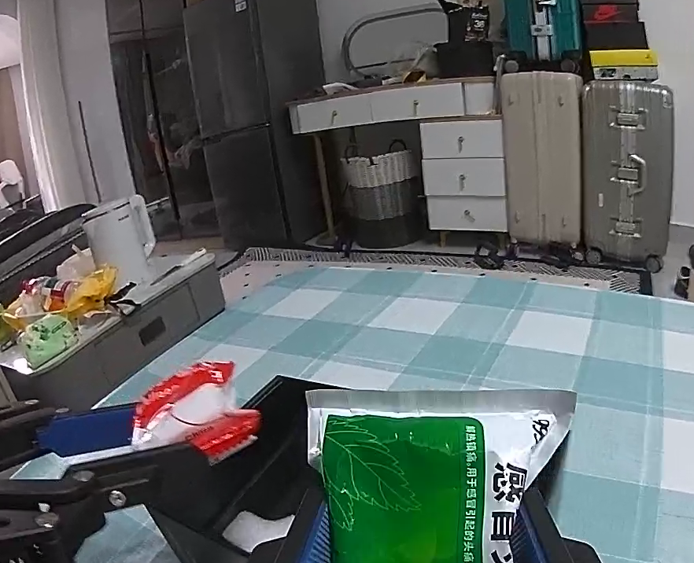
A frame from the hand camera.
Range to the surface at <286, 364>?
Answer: 18.0 inches
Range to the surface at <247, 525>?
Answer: 9.5 inches
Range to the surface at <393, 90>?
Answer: 74.8 inches
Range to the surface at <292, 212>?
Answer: 94.5 inches
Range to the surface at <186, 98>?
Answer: 100.4 inches
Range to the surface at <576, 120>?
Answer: 61.9 inches
